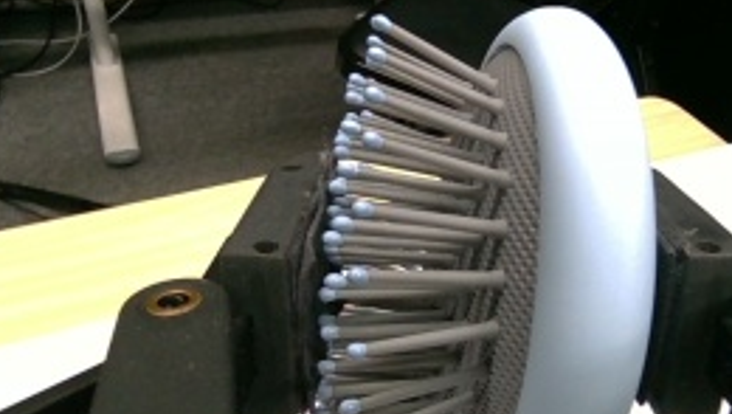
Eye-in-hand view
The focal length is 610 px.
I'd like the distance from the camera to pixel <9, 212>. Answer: 117.0 centimeters from the camera.
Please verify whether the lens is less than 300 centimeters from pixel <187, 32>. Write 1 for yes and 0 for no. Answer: 1
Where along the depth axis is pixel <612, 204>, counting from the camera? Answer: That's 7.4 centimeters.
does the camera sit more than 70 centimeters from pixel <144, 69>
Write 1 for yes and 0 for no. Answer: 1
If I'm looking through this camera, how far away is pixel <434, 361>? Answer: 8.9 centimeters, roughly.
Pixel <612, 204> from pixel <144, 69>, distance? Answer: They're about 160.1 centimeters apart.
